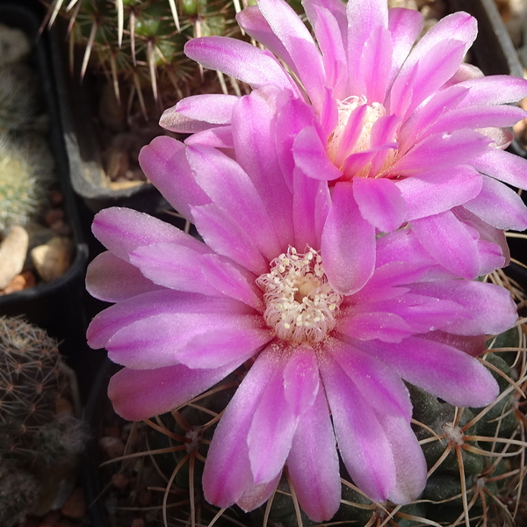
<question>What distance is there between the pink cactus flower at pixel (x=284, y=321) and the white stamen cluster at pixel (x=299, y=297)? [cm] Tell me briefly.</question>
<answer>approx 0.9 cm</answer>
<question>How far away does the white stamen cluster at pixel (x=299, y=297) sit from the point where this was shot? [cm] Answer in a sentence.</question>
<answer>I'd say 14.1 cm.</answer>
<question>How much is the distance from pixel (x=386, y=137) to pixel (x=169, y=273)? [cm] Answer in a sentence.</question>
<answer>That's roughly 3.7 cm.</answer>
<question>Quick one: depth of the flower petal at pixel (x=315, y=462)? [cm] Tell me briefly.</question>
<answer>Approximately 12.1 cm.</answer>
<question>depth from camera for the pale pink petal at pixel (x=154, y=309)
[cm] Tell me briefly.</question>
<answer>Close to 12.7 cm.</answer>
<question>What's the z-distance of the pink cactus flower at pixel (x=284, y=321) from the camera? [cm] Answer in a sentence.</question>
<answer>It's 13.4 cm away.</answer>
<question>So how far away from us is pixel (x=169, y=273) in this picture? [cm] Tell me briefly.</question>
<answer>About 12.2 cm from the camera.</answer>
